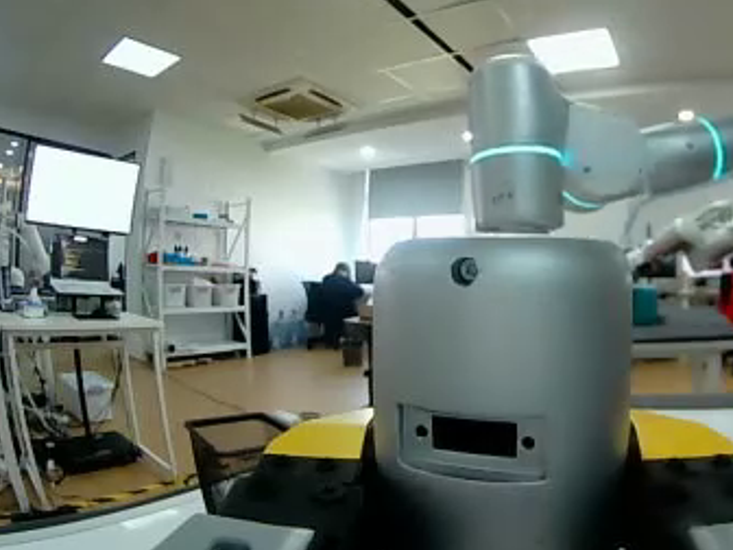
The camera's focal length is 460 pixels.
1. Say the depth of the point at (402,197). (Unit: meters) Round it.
It's 5.70 meters away.
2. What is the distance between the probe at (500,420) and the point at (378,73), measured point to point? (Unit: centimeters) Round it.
Estimated: 389 centimeters.
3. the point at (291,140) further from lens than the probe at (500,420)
yes
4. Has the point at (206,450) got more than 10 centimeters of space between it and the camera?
yes
